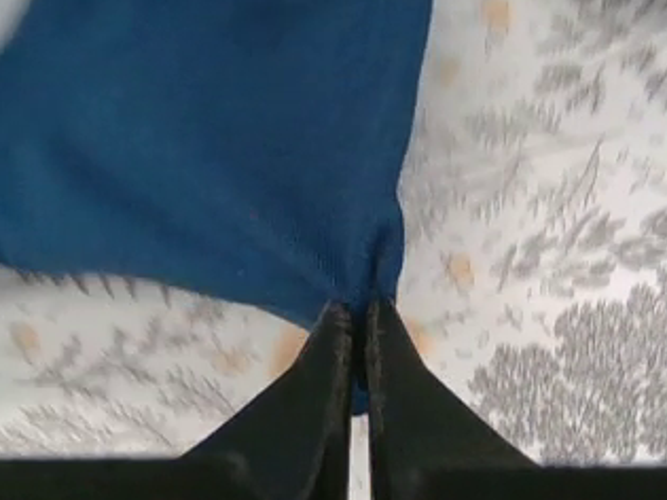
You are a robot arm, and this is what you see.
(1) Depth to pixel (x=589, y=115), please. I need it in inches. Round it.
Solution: That's 16 in.
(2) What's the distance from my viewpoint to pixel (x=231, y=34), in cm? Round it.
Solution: I'd estimate 39 cm.
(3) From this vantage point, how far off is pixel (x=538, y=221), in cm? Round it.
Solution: Depth: 41 cm.
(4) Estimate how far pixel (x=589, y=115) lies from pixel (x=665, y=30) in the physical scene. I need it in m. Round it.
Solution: Just about 0.06 m.
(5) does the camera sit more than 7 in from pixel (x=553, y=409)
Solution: Yes
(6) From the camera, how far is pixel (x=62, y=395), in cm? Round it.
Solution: Estimated at 44 cm.
